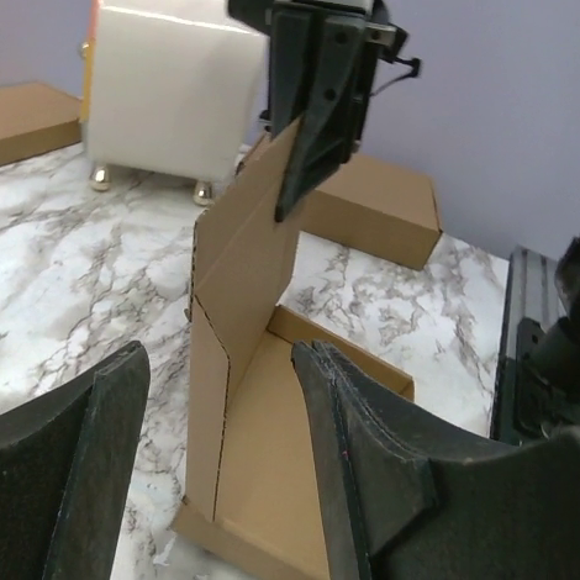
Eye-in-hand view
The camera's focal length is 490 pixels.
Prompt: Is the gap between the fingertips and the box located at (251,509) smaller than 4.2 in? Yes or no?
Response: No

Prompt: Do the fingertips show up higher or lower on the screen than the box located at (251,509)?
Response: Higher

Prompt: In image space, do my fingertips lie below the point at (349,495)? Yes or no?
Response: No

